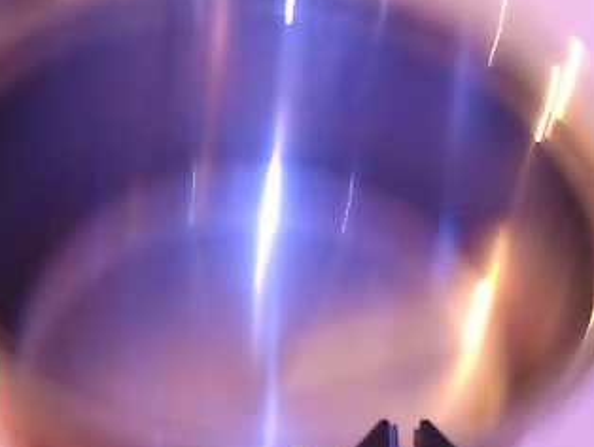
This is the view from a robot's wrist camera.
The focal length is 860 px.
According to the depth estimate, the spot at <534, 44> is 0.47 m from the camera.
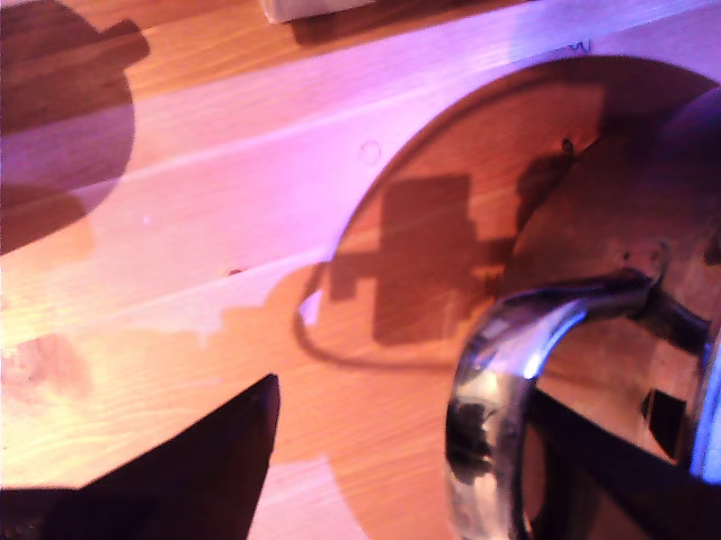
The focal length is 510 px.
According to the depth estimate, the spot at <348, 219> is 0.20 m from the camera.
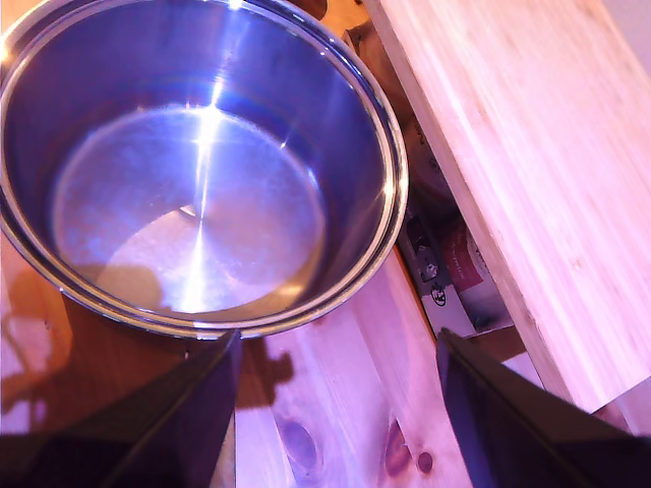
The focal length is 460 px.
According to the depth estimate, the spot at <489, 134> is 0.34 m from the camera.
